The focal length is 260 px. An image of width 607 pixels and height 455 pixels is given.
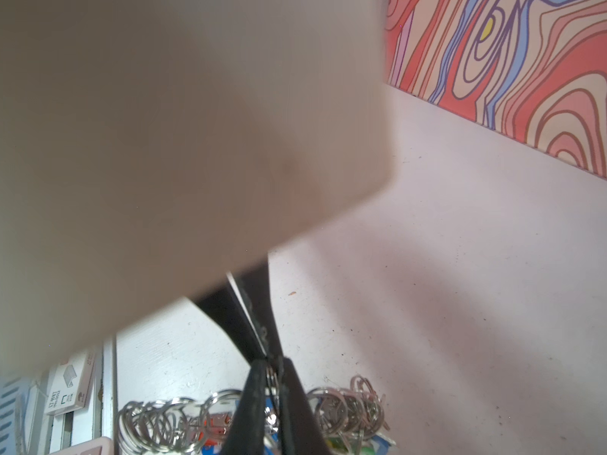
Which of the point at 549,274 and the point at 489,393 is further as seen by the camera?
the point at 549,274

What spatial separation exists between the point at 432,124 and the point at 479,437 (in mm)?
505

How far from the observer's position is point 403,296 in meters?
0.320

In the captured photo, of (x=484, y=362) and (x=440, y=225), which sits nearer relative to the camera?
(x=484, y=362)

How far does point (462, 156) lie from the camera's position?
0.496 meters

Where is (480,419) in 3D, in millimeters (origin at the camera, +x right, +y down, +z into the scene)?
(150, 156, 247)

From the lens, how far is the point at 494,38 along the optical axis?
0.527 metres

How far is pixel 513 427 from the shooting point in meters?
0.245

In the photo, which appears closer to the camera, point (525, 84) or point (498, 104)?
point (525, 84)

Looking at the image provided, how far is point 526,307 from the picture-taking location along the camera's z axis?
31.5 centimetres

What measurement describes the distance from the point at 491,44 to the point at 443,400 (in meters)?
0.590

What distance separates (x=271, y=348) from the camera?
98 mm

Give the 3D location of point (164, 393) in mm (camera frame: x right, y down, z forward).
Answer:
(-145, 161, 247)

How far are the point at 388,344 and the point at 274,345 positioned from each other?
0.222 m

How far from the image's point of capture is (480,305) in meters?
0.315

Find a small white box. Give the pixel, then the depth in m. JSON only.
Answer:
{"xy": [70, 386], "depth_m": 0.232}

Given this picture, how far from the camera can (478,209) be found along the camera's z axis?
41.1 cm

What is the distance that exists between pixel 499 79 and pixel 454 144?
15.0 centimetres
